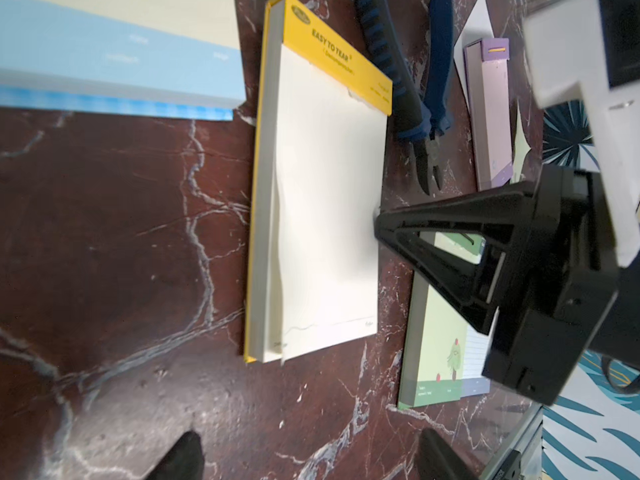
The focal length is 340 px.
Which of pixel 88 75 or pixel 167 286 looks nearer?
pixel 88 75

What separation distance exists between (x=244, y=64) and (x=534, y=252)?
14.7cm

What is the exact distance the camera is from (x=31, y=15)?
85 mm

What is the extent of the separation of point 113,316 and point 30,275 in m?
0.026

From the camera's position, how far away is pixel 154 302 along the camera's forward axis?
12.0 centimetres

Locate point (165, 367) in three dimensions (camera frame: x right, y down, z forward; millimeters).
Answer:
(-58, 45, 123)

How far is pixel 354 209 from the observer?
0.191 metres

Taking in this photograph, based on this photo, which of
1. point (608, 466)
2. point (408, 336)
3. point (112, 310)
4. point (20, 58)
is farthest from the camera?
point (608, 466)

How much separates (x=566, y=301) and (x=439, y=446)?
0.242 feet

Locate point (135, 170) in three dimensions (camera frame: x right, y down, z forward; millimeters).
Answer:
(-65, -23, 116)

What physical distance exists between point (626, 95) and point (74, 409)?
0.657ft

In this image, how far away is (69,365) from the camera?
10.1cm

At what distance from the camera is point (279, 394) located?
0.540ft

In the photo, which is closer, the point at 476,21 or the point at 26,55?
the point at 26,55

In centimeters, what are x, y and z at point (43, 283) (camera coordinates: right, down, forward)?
(-8.2, 1.2, 9.6)

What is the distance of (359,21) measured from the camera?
213 mm

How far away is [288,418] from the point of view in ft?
0.554

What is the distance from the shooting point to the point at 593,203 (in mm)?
156

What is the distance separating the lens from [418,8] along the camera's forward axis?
10.71 inches

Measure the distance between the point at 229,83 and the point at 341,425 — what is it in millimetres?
183

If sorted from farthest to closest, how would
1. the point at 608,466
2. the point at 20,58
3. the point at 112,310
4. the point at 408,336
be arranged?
the point at 608,466, the point at 408,336, the point at 112,310, the point at 20,58

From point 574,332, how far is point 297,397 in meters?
0.124

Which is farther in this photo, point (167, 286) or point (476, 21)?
point (476, 21)
